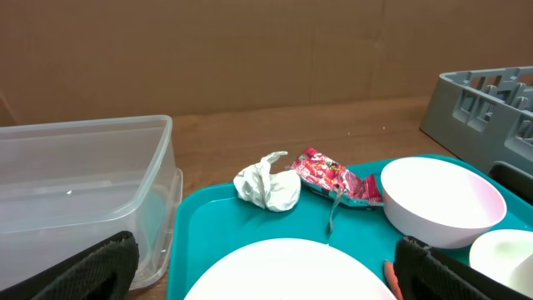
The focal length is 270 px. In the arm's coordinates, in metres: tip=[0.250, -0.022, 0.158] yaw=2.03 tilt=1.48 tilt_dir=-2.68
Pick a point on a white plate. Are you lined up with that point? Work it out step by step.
White plate: at (286, 269)
Where the gripper would land if lowered straight down: below the image
Error right in the image ≈ 0.016 m
Error up in the image ≈ 0.100 m
Image right, in the arm's axes = (cos(yaw), sin(yaw)) = (cos(2.03), sin(2.03)) = (-0.443, 0.896)
Image up, in the arm's axes = (-sin(yaw), cos(yaw)) = (-0.896, -0.443)
Move = error right * image right + error up * image up = 0.016 * (-0.443, 0.896) + 0.100 * (-0.896, -0.443) = (-0.097, -0.030) m
Target = tip + move = (0.250, -0.022) + (-0.097, -0.030) = (0.153, -0.052) m
Distance to move = sqrt((-0.097)^2 + (-0.030)^2) = 0.102 m
Lined up (within 0.02 m)? 0.102 >= 0.02, so no
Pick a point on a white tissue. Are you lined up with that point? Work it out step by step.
White tissue: at (271, 191)
Where the gripper would land if lowered straight down: below the image
Error right in the image ≈ 0.003 m
Error up in the image ≈ 0.188 m
Image right, in the arm's axes = (cos(yaw), sin(yaw)) = (cos(2.03), sin(2.03)) = (-0.443, 0.896)
Image up, in the arm's axes = (-sin(yaw), cos(yaw)) = (-0.896, -0.443)
Move = error right * image right + error up * image up = 0.003 * (-0.443, 0.896) + 0.188 * (-0.896, -0.443) = (-0.170, -0.081) m
Target = tip + move = (0.250, -0.022) + (-0.170, -0.081) = (0.080, -0.103) m
Distance to move = sqrt((-0.170)^2 + (-0.081)^2) = 0.188 m
Lined up (within 0.02 m)? 0.188 >= 0.02, so no
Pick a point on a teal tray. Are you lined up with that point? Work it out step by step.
Teal tray: at (222, 223)
Where the gripper would land if lowered straight down: below the image
Error right in the image ≈ -0.056 m
Error up in the image ≈ 0.168 m
Image right, in the arm's axes = (cos(yaw), sin(yaw)) = (cos(2.03), sin(2.03)) = (-0.443, 0.896)
Image up, in the arm's axes = (-sin(yaw), cos(yaw)) = (-0.896, -0.443)
Move = error right * image right + error up * image up = -0.056 * (-0.443, 0.896) + 0.168 * (-0.896, -0.443) = (-0.126, -0.125) m
Target = tip + move = (0.250, -0.022) + (-0.126, -0.125) = (0.124, -0.147) m
Distance to move = sqrt((-0.126)^2 + (-0.125)^2) = 0.177 m
Lined up (within 0.02 m)? 0.177 >= 0.02, so no
